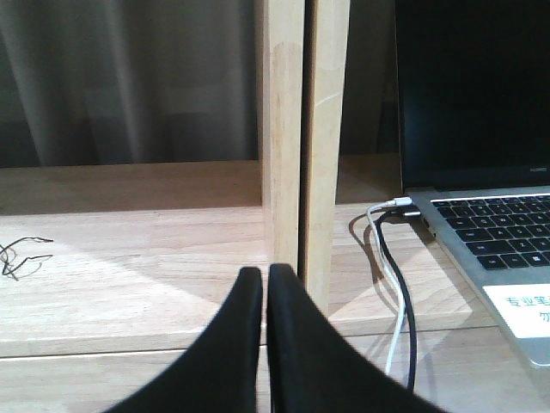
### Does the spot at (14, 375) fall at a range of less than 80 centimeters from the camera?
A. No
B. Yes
B. Yes

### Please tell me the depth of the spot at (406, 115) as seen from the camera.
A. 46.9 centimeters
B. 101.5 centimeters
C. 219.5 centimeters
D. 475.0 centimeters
A. 46.9 centimeters

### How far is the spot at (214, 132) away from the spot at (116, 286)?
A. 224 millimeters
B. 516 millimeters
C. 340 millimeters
C. 340 millimeters

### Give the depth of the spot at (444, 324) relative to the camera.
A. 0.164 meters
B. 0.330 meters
B. 0.330 meters

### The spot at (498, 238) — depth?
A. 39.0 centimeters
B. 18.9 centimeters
A. 39.0 centimeters

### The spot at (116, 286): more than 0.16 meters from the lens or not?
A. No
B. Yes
B. Yes

